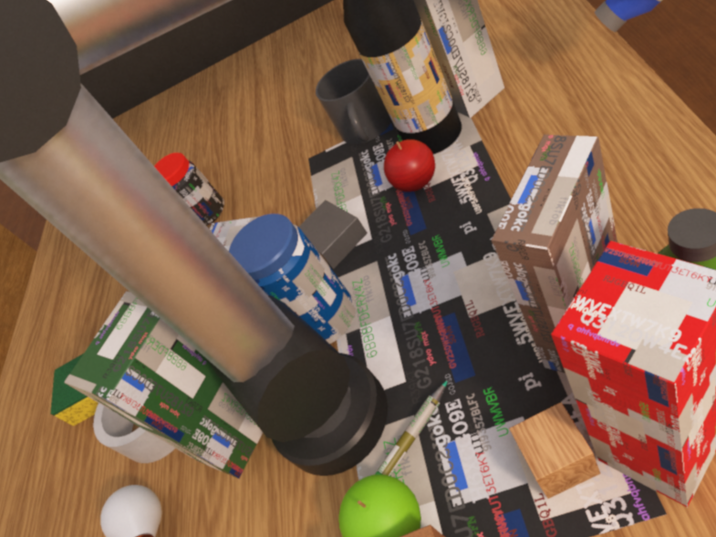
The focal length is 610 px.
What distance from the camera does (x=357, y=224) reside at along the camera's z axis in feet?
2.31

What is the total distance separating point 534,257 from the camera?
1.285 feet

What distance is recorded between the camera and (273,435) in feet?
1.55

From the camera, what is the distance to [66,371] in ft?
2.45

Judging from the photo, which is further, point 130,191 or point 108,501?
point 108,501

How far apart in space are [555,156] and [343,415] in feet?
0.92

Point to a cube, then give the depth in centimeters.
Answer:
[555, 450], 44.0 centimeters

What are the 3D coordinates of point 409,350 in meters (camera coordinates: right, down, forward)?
(0.050, 0.081, 0.598)

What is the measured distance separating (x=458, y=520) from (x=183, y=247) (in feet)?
1.00

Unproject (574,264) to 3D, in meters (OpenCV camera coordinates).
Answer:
(0.149, -0.003, 0.421)

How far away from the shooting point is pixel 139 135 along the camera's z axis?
113.4 cm

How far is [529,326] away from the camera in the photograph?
477 millimetres

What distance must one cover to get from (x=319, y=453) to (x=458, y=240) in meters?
0.27

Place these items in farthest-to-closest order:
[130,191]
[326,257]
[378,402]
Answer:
[326,257] → [378,402] → [130,191]

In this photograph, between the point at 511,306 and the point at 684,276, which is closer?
the point at 684,276

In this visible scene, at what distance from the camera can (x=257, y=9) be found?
1.11 metres

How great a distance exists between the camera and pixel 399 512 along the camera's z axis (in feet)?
1.49

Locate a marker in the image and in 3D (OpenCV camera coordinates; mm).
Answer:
(411,432), at (47, 144, 533)

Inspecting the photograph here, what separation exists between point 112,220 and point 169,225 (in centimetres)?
3.4

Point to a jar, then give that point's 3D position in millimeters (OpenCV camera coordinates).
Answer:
(191, 186), at (-223, -110, 818)
